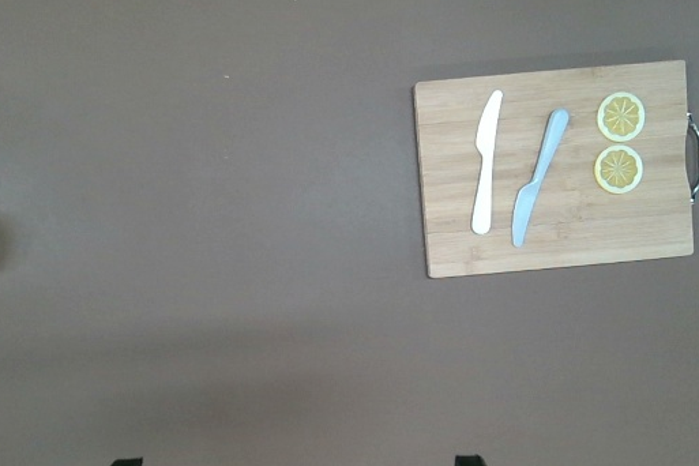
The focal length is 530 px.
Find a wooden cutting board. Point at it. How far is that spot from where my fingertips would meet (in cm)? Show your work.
Where the fingertips would meet: at (299, 465), depth: about 16.4 cm
Wooden cutting board: at (583, 224), depth: about 65.3 cm
Ahead = object depth - fingertip depth = 65.3 - 16.4 = 48.9 cm
Right of the fingertips: about 32.1 cm
Down from the fingertips: about -12.1 cm
Total distance = sqrt(ahead^2 + right^2 + down^2) = sqrt(48.9^2 + 32.1^2 + (-12.1)^2) = 59.7 cm
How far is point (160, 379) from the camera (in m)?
0.673
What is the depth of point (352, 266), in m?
0.666
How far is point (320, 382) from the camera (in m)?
0.674
